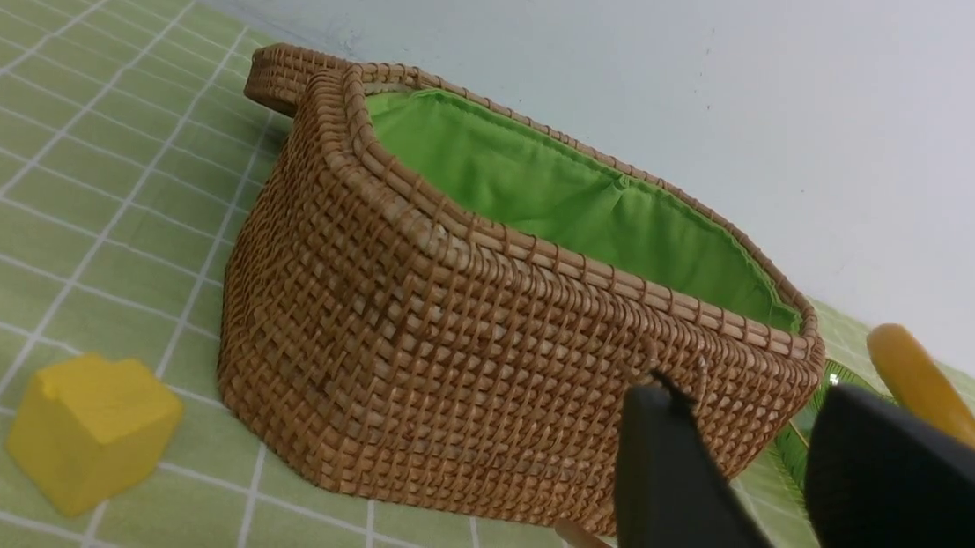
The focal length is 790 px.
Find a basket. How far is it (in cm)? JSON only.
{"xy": [487, 354], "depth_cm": 29.1}
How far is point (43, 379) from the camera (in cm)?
24.2
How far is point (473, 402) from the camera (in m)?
0.304
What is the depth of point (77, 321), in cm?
31.8
